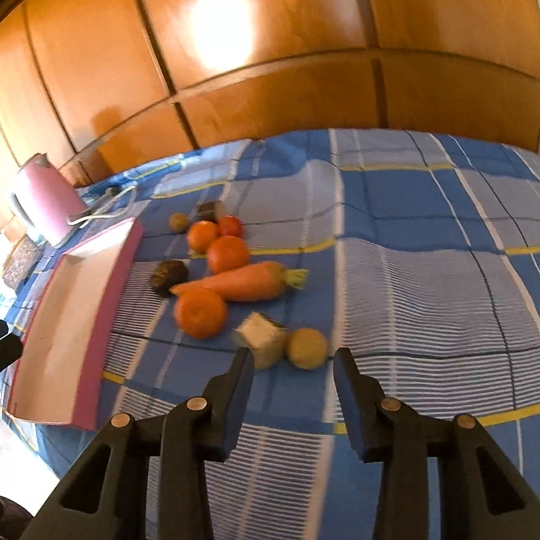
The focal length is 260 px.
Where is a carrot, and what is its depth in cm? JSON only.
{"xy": [239, 282], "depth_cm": 20.5}
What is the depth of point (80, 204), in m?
0.466
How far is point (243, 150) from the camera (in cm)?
39.9
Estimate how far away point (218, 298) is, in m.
0.193
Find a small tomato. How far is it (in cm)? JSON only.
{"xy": [231, 226], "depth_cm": 26.5}
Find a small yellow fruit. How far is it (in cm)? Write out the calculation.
Location: (307, 348)
Edge pixels: (285, 348), (328, 348)
Span in pixels = 328 − 285 = 43 px
True span ≈ 2.7 cm
Depth = focal length × true span / span in pixels = 260 × 2.7 / 43 = 16.3 cm
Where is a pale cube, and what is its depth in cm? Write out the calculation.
Location: (261, 338)
Edge pixels: (246, 317), (279, 360)
Span in pixels = √((279 − 246)² + (360 − 317)²) = 54 px
True span ≈ 3.5 cm
Depth = focal length × true span / span in pixels = 260 × 3.5 / 54 = 16.9 cm
